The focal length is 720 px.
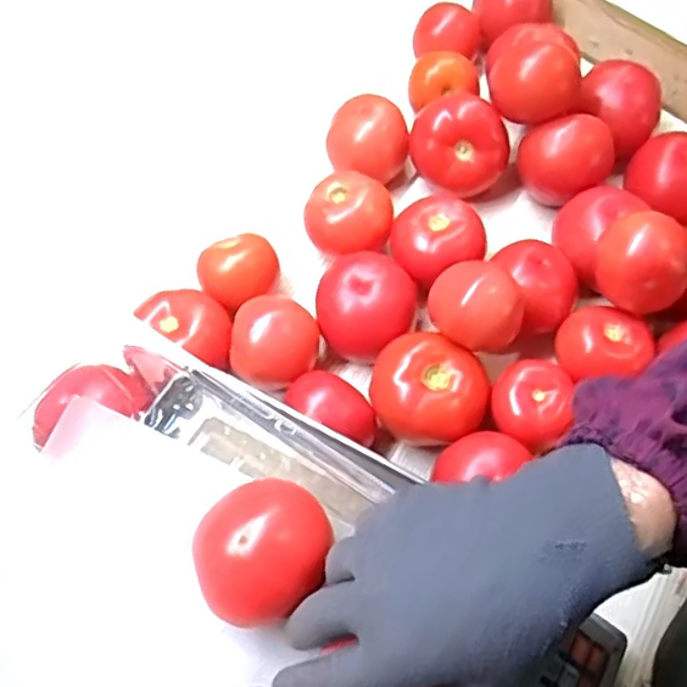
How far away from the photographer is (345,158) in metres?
0.605

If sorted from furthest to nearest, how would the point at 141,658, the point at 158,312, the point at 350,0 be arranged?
the point at 350,0 → the point at 158,312 → the point at 141,658

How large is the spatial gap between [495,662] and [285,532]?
11.7cm

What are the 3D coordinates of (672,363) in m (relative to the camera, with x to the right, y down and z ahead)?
(0.144, 0.009, 0.299)

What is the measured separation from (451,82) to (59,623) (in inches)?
19.12

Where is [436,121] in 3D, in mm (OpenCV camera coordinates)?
(75, -175, 571)

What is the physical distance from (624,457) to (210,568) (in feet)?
0.625

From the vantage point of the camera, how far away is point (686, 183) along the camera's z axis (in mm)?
544

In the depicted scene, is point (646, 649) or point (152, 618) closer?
point (152, 618)

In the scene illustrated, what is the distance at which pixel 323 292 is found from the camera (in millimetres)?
525

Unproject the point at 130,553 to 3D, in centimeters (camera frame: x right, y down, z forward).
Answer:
(-11.2, 11.3, 40.0)

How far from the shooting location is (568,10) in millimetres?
679

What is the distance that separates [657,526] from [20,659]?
32.1 cm

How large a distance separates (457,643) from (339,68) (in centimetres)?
69.8

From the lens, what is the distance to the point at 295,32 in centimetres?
81.2

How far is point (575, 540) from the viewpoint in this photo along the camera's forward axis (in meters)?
0.254

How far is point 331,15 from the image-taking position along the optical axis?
2.644 ft

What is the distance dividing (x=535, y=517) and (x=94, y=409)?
23.7 cm

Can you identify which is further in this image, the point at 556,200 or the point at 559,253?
the point at 556,200

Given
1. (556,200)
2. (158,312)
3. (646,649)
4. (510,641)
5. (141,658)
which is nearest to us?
(510,641)

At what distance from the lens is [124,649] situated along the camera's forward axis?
37.6 centimetres

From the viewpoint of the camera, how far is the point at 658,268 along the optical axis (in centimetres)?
46.3

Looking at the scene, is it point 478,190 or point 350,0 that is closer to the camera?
point 478,190
